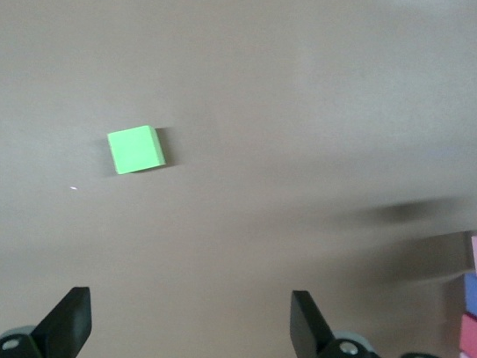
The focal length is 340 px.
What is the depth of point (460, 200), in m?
0.543
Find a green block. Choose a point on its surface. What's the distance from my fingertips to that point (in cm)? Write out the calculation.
Where the fingertips would meet: at (191, 307), depth ≈ 16.4 cm
Green block: at (137, 149), depth ≈ 47.5 cm
Ahead = object depth − fingertip depth = 47.5 − 16.4 = 31.1 cm
Right of the fingertips ≈ -9.4 cm
Down from the fingertips ≈ -10.4 cm
Distance = √(ahead² + right² + down²) = √(31.1² + (-9.4)² + (-10.4)²) = 34.1 cm
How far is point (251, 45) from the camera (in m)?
0.524
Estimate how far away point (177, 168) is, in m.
0.539
